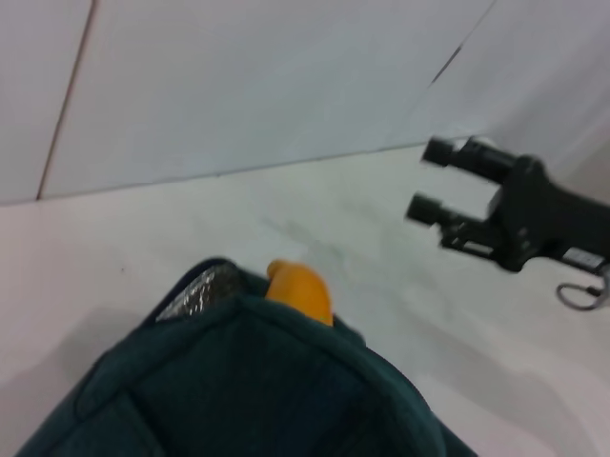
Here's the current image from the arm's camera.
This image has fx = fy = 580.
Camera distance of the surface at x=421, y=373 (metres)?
0.470 meters
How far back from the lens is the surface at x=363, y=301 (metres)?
0.491 meters
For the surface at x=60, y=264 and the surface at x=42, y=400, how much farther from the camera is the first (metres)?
0.058 meters
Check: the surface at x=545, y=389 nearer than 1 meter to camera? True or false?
True
